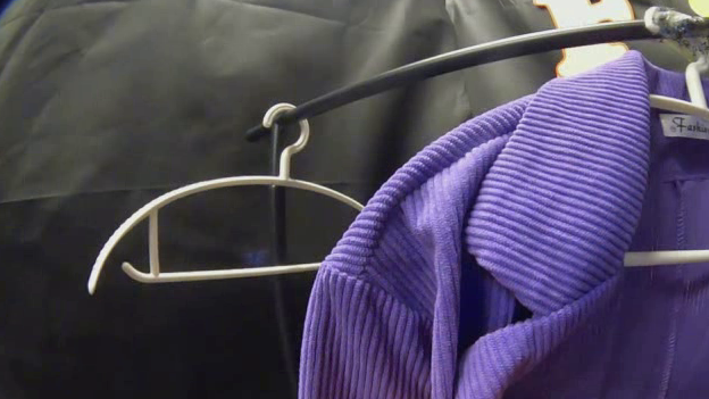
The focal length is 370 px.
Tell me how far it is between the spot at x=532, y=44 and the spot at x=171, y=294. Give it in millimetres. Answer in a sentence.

The Euclidean distance from the spot at x=532, y=44 to the spot at x=171, y=294 measures 500 millimetres.

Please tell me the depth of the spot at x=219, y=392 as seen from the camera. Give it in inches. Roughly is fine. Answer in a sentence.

The spot at x=219, y=392 sits 17 inches from the camera.

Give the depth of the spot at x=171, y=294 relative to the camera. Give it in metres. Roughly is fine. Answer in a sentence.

The range from the camera to the spot at x=171, y=294 is 0.43 metres.

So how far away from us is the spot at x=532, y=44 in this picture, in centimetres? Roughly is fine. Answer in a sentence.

From the viewpoint of this photo, the spot at x=532, y=44 is 20 centimetres away.

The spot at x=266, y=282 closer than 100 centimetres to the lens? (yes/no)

Yes

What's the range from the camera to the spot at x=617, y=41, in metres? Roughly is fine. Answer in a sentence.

The distance from the camera to the spot at x=617, y=41 is 0.17 metres.

